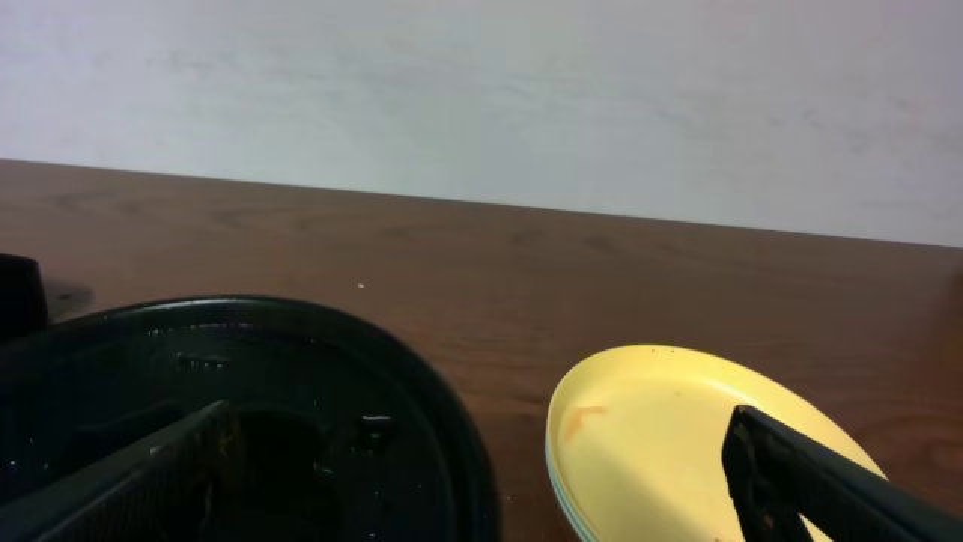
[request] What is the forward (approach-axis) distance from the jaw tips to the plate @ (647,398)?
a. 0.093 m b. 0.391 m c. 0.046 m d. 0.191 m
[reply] d. 0.191 m
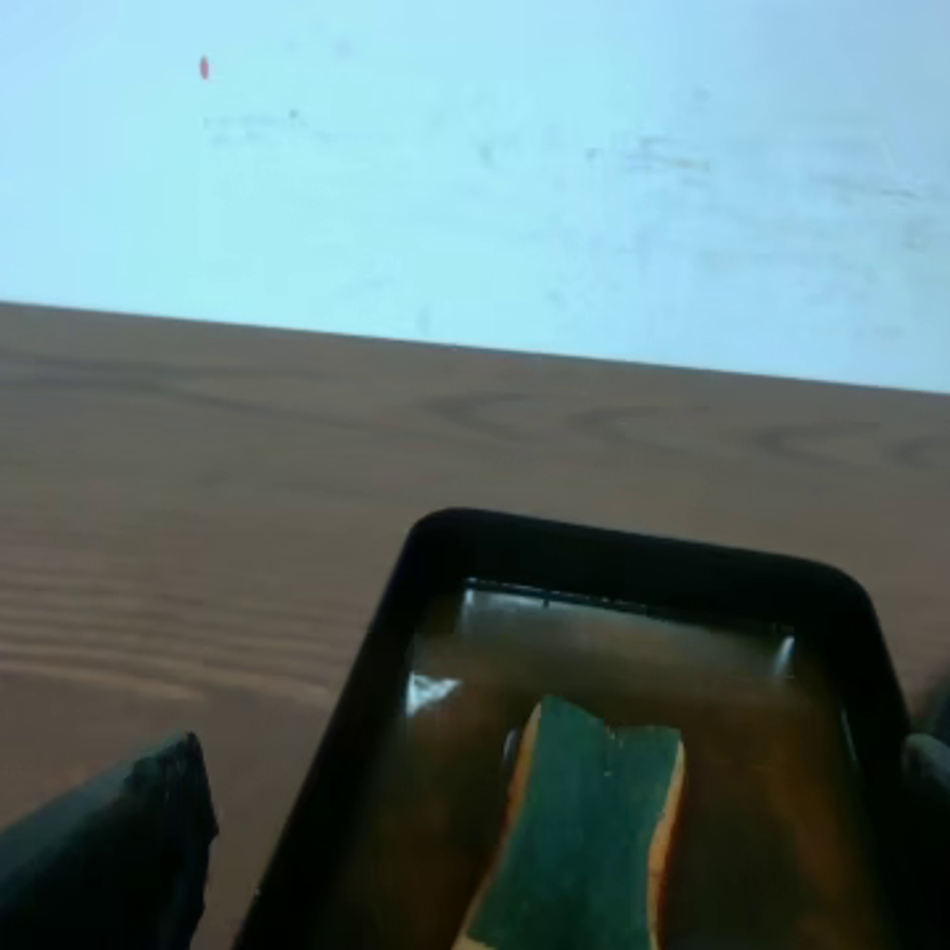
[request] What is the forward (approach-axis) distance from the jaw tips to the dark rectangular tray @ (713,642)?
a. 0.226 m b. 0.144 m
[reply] a. 0.226 m
